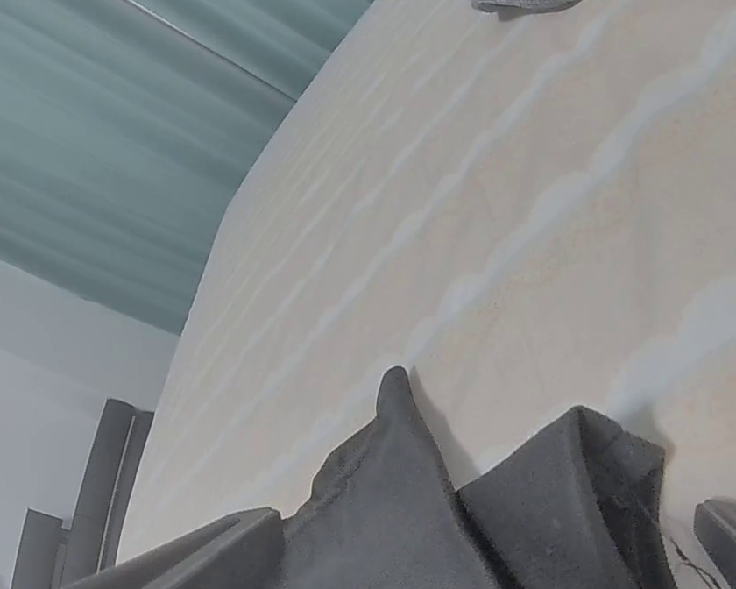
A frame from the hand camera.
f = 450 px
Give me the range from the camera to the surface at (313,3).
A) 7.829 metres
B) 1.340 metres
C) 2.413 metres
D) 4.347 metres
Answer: B)
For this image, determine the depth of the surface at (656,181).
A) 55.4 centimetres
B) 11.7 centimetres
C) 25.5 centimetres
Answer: B)
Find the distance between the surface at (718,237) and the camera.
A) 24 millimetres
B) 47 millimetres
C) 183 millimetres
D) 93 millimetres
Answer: D)
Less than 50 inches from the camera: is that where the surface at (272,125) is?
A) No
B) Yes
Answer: A)
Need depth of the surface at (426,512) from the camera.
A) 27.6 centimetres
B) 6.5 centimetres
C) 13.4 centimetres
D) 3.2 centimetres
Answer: C)
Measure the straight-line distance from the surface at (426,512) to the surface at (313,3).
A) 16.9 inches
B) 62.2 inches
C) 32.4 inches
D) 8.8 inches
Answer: B)
